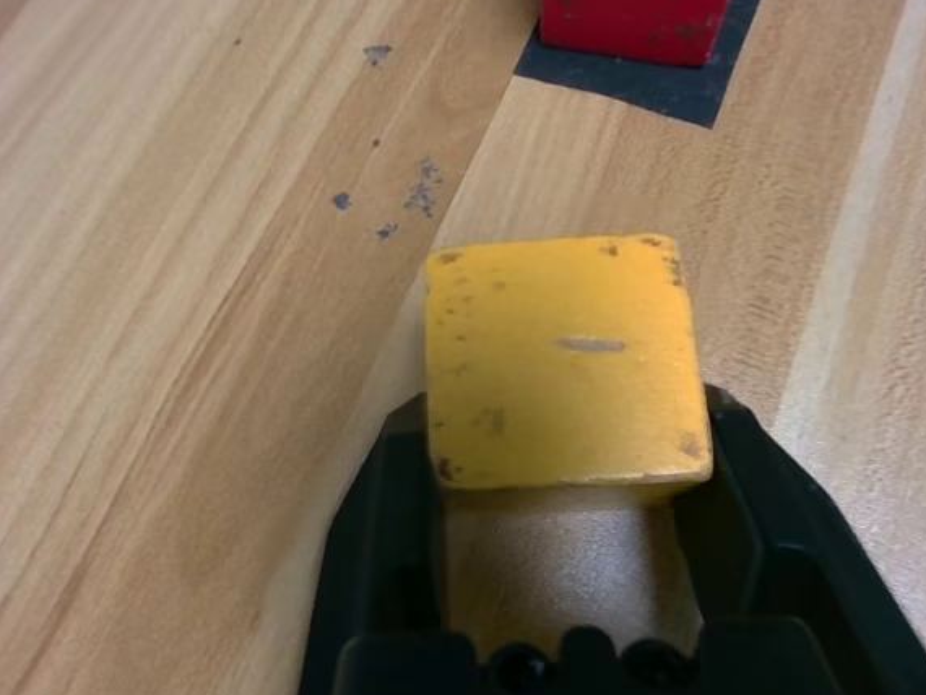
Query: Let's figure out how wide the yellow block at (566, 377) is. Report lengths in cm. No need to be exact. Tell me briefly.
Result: I'd put it at 4 centimetres.
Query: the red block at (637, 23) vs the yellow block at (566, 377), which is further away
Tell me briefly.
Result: The red block sits farther back.
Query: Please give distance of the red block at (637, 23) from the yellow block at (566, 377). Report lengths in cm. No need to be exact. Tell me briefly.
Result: About 9 centimetres apart.
